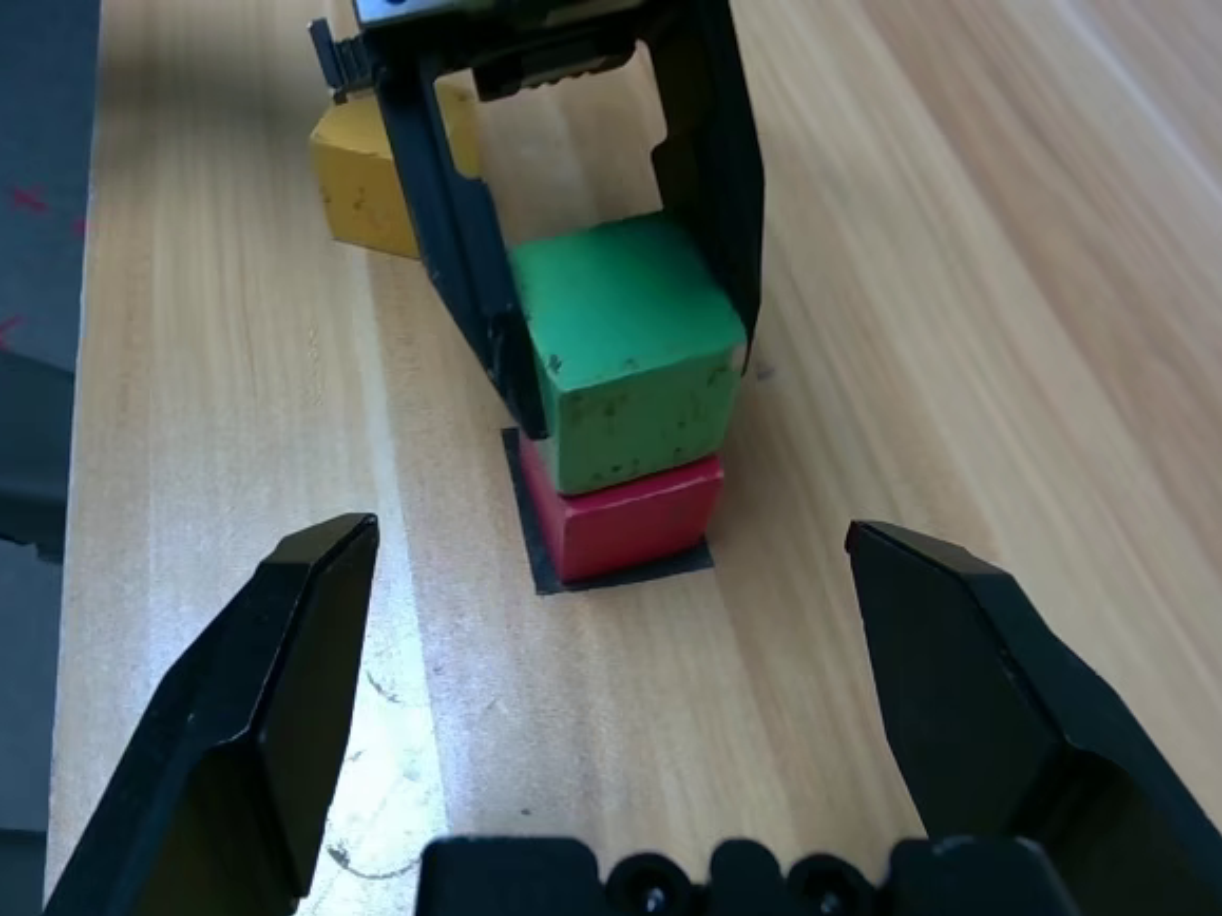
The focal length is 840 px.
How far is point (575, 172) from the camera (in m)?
0.307
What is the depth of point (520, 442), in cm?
23.6
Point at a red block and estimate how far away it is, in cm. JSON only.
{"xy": [619, 516], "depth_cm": 20.3}
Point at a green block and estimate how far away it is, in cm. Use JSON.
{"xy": [632, 349], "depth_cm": 16.8}
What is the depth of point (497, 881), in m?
0.060
